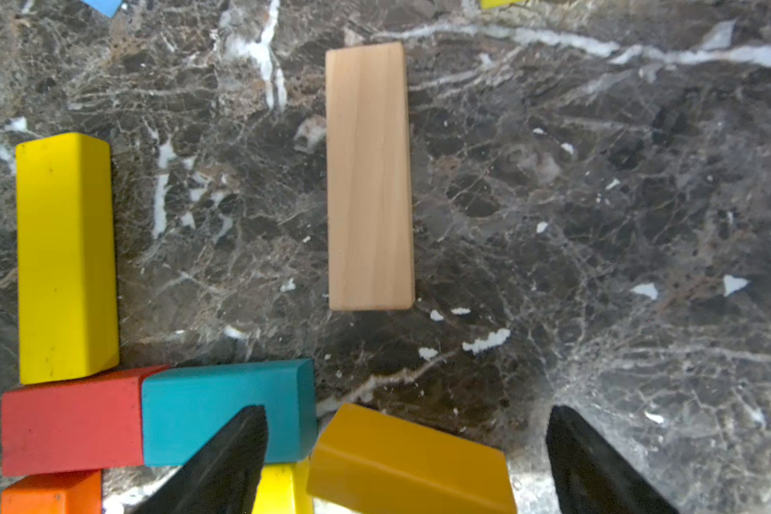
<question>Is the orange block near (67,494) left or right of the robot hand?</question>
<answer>left</answer>
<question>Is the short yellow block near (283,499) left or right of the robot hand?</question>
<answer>left</answer>
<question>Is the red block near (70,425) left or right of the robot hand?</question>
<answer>left</answer>
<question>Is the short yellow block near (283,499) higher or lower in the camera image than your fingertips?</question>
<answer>In the camera image, the short yellow block near (283,499) appears lower than the fingertips.</answer>
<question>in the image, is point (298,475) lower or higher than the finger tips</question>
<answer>Point (298,475) is lower in the image.</answer>
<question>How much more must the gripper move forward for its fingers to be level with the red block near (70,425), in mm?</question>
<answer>Roughly 19 millimeters.</answer>
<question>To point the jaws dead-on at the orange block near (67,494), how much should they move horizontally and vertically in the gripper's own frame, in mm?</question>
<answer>It's 127 millimeters left and 54 millimeters down.</answer>
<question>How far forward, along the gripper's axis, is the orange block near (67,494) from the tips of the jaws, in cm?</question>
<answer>The orange block near (67,494) is 0.8 centimeters ahead.</answer>
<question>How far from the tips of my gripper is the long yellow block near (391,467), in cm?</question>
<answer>1.8 centimeters.</answer>
